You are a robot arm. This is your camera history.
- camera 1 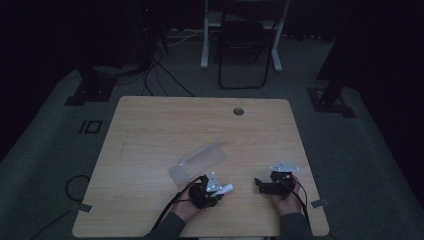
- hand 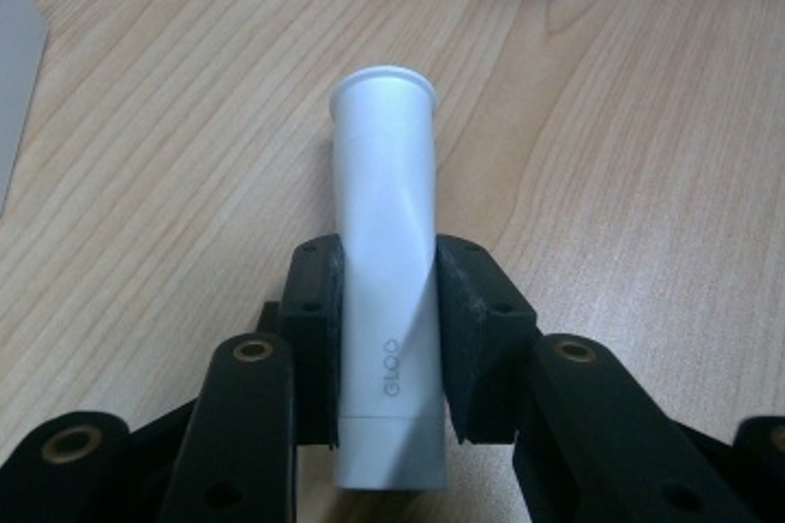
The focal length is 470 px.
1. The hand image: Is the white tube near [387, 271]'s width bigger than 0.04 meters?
No
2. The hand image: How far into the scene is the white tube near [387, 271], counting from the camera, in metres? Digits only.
0.083
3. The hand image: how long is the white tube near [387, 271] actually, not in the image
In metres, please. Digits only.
0.075
